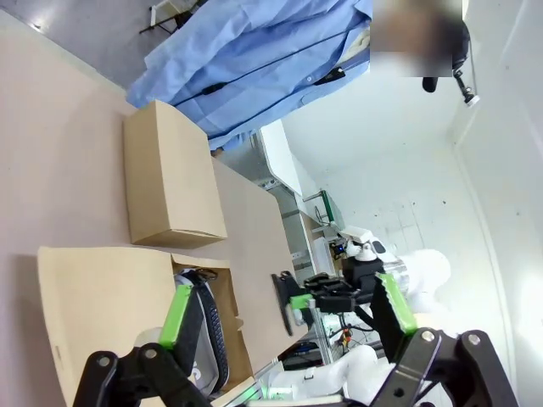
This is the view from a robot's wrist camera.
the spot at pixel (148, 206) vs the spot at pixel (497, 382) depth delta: 397mm
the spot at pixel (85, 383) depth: 73mm
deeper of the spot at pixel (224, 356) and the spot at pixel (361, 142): The spot at pixel (361, 142)
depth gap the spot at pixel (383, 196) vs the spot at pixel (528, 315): 1275mm
